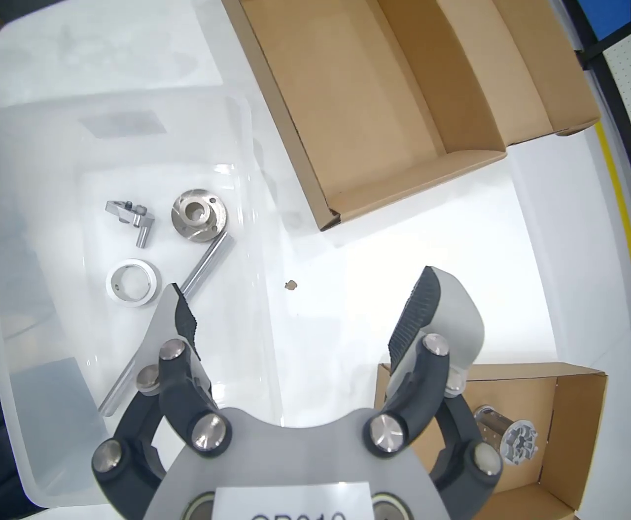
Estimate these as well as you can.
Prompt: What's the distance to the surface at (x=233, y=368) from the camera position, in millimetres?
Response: 258 millimetres.

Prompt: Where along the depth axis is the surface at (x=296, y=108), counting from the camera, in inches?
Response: 10.7 inches.

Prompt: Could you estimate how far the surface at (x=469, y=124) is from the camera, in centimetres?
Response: 26.6 centimetres.

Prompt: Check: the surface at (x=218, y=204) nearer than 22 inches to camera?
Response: Yes.

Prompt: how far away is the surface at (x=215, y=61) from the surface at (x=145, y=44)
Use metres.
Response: 0.082 metres.

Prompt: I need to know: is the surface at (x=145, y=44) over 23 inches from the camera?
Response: No.

